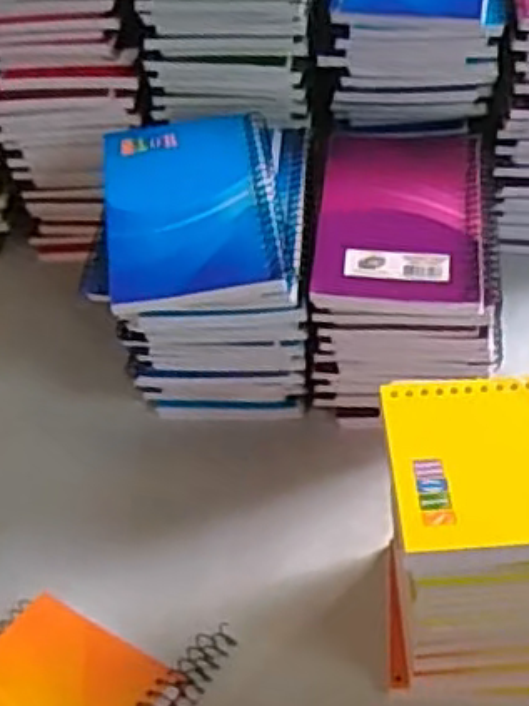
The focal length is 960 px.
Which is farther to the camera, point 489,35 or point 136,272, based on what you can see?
point 489,35

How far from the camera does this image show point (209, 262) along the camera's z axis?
0.461 m

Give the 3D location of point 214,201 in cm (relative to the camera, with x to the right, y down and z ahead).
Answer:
(-2.5, -7.6, 49.1)

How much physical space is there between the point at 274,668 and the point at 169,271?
193mm

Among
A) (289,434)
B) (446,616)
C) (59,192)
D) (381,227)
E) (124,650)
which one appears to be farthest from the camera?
(59,192)

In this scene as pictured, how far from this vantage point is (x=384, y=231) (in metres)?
0.484

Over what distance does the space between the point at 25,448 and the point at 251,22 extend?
0.263 m

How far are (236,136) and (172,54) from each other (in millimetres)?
63

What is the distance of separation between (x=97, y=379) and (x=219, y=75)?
0.190 meters

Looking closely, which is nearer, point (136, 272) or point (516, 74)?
point (136, 272)

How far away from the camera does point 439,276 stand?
46.1 centimetres

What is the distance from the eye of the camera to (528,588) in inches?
15.15

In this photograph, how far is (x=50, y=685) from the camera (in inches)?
16.74

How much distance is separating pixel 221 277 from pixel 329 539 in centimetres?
14.8

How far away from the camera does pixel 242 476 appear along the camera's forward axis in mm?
536

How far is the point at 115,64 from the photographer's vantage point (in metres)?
0.551

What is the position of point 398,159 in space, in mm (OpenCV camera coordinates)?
(73, -106, 525)

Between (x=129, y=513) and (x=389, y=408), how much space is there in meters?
0.195

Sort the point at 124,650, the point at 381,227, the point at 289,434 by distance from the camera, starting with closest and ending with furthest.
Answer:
the point at 124,650 → the point at 381,227 → the point at 289,434

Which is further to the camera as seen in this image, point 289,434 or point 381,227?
point 289,434

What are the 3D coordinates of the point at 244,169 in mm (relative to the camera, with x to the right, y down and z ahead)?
(-10, -95, 506)

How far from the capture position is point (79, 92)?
569mm

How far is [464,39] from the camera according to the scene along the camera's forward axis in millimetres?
514
